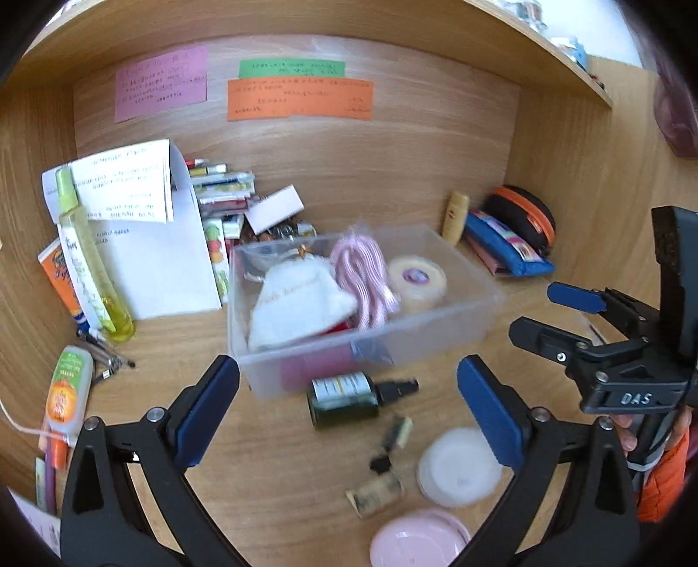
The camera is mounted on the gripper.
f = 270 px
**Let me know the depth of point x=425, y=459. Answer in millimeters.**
160mm.

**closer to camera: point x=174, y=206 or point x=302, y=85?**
Point x=174, y=206.

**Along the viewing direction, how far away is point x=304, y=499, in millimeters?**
151mm.

